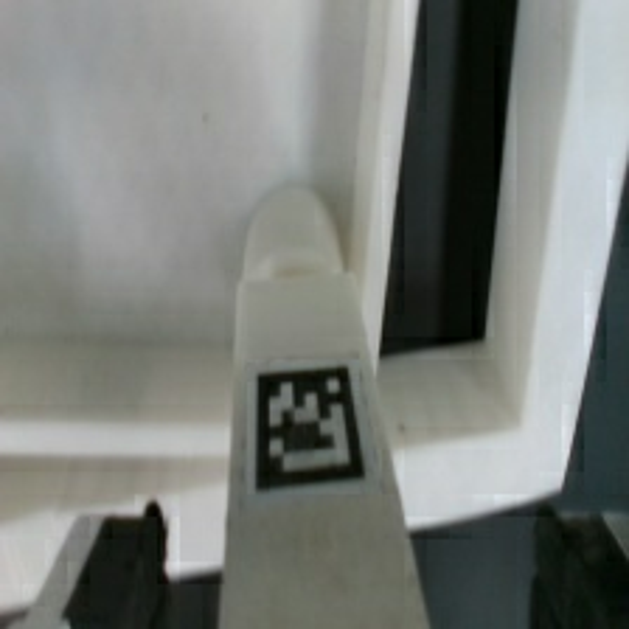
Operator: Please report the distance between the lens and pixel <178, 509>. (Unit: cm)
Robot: 14.3 centimetres
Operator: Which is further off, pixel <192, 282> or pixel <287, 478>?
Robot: pixel <192, 282>
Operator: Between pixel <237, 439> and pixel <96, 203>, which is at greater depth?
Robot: pixel <96, 203>
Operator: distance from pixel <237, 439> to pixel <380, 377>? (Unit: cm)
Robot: 8.5 centimetres
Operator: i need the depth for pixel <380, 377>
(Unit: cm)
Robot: 16.2 centimetres
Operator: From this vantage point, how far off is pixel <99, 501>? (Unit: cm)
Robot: 13.9 centimetres
